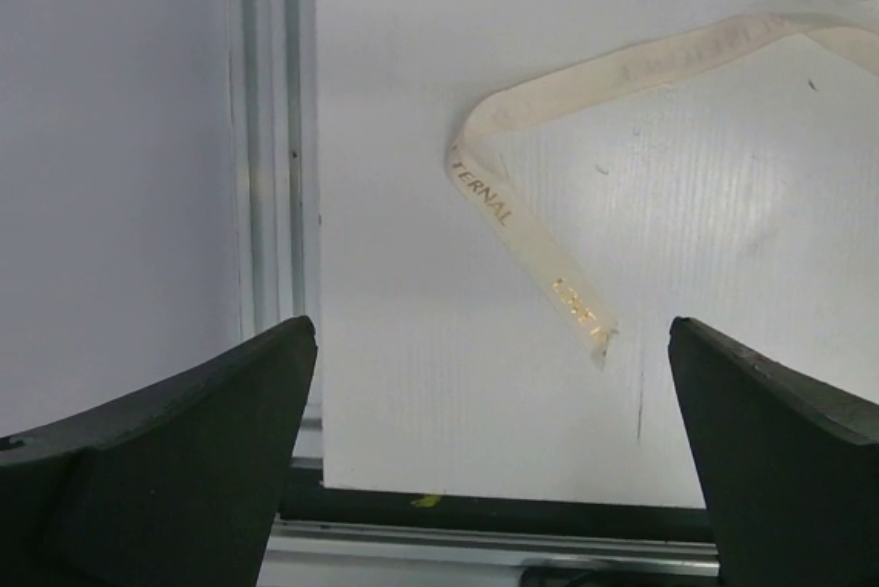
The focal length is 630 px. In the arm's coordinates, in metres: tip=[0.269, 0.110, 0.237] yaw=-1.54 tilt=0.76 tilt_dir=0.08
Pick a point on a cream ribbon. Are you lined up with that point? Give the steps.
Cream ribbon: at (668, 60)
Going straight down, the gripper lands at: (520, 240)
Error right in the picture ≈ 0.085 m
Error up in the picture ≈ 0.103 m
Picture right, in the arm's axes = (cos(yaw), sin(yaw)) = (cos(-1.54), sin(-1.54)) = (0.031, -1.000)
Picture up, in the arm's axes = (-sin(yaw), cos(yaw)) = (1.000, 0.031)
Move = error right · picture right + error up · picture up = 0.085 · (0.031, -1.000) + 0.103 · (1.000, 0.031) = (0.106, -0.082) m
Goal = tip + move = (0.269, 0.110) + (0.106, -0.082) = (0.375, 0.028) m
Length of the move = √(0.106² + (-0.082)²) = 0.134 m
Lined up (within 0.02 m)? 0.134 ≥ 0.02, so no
